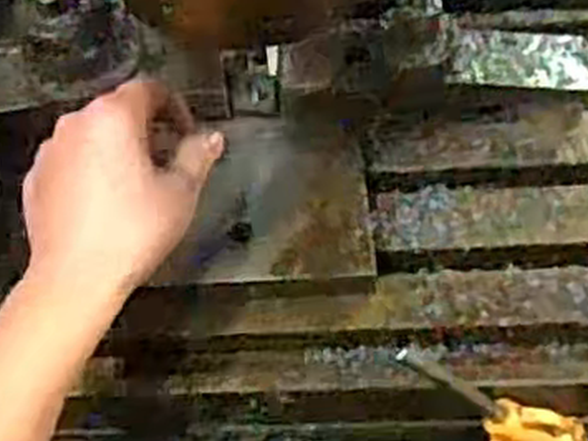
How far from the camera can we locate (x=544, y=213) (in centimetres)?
55.0

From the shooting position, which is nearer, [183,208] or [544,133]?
[183,208]

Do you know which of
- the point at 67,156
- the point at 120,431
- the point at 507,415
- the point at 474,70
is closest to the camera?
the point at 67,156

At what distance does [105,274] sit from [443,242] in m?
0.194

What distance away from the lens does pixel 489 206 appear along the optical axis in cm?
55.2

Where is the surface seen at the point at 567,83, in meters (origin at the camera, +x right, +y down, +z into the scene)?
(0.141, -0.071, 0.558)

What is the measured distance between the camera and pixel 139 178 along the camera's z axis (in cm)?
44.9

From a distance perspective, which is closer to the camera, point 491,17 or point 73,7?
point 73,7

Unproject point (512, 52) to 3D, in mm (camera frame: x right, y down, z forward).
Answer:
(114, -88, 558)

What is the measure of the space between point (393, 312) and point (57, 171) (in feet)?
0.591

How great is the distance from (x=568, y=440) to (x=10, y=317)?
270 millimetres

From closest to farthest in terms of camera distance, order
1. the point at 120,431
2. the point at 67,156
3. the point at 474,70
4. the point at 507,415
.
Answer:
1. the point at 67,156
2. the point at 507,415
3. the point at 474,70
4. the point at 120,431

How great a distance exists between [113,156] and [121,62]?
3.70 inches

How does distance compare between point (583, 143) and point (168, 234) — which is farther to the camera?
point (583, 143)

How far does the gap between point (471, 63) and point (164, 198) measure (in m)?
0.191

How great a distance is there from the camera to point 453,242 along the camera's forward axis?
1.782ft

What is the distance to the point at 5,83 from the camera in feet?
1.835

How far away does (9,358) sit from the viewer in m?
0.388

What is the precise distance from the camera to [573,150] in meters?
0.575

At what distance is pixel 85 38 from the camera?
510 mm

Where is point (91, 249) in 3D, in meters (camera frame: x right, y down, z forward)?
(-0.084, 0.012, 0.426)

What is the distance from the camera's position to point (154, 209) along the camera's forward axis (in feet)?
1.473

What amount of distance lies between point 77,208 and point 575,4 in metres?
0.345
